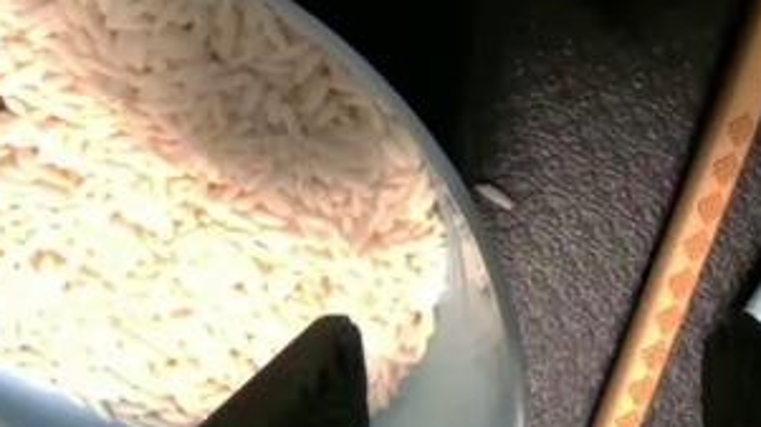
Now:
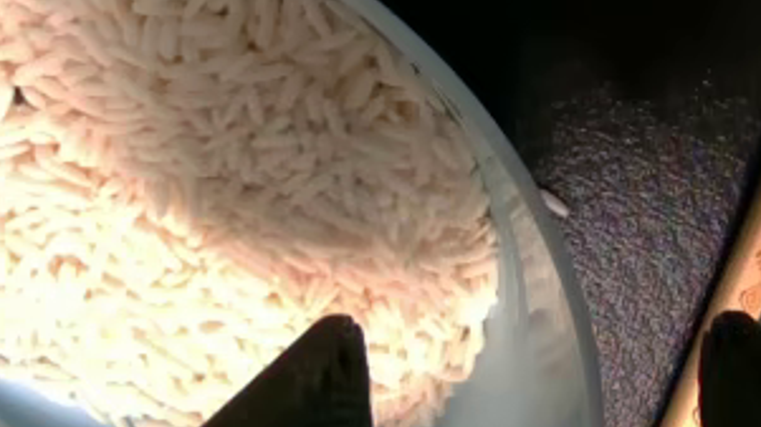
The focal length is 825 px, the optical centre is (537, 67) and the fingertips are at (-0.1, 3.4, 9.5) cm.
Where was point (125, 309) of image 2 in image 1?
[101, 299]
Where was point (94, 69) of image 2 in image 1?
[71, 79]
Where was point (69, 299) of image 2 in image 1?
[49, 290]
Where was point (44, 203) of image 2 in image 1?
[25, 202]
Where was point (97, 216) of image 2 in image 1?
[75, 212]
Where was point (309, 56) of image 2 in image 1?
[268, 66]
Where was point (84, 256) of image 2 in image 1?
[63, 250]
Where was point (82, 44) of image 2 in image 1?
[59, 56]
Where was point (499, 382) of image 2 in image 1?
[448, 365]
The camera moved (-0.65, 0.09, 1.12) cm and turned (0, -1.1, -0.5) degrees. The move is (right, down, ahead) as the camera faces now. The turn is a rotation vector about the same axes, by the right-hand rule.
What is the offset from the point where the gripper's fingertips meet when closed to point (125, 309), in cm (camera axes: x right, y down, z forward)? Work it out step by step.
Match in image 1: (101, 299)
Lens distortion: small
Corrected for the turn = (101, 299) rotated by (0, 1.1, 0.5) degrees = (119, 293)
Shift in y = 293 - 309 = -16 px
Pixels from centre = 293 - 67 = 226 px
Depth = (focal length * move down - pixels from centre * move ahead) / shift = (825 * 0.09 - 226 * 1.12) / (-16) = (74.25 - 253.12) / (-16) = -178.87 / (-16) = 11.2 cm
Right of the camera = (x - centre x) * depth / focal length = (125 - 537) * 11.2 / 825 = -5.6 cm
Down from the camera = (y - centre y) * depth / focal length = (309 - 67) * 11.2 / 825 = 3.3 cm
Offset = (right, down, depth) - fingertips = (-5.6, 3.3, 11.2) - (-0.1, 3.4, 9.5) = (-5.5, -0.1, 1.7) cm
Between the fingers? no
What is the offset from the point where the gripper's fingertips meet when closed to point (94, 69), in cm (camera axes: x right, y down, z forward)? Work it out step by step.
Match in image 1: (71, 79)
Lens distortion: small
Corrected for the turn = (71, 79) rotated by (0, 1.1, 0.5) degrees = (92, 75)
Shift in y = 75 - 69 = 6 px, too small to triangulate
Depth ~ 10.6 cm
Right of the camera = (x - centre x) * depth / focal length = (94 - 537) * 10.6 / 825 = -5.7 cm
Down from the camera = (y - centre y) * depth / focal length = (69 - 67) * 10.6 / 825 = 0.0 cm
Offset = (right, down, depth) - fingertips = (-5.7, 0.0, 10.6) - (-0.1, 3.4, 9.5) = (-5.6, -3.4, 1.1) cm
Between the fingers? no
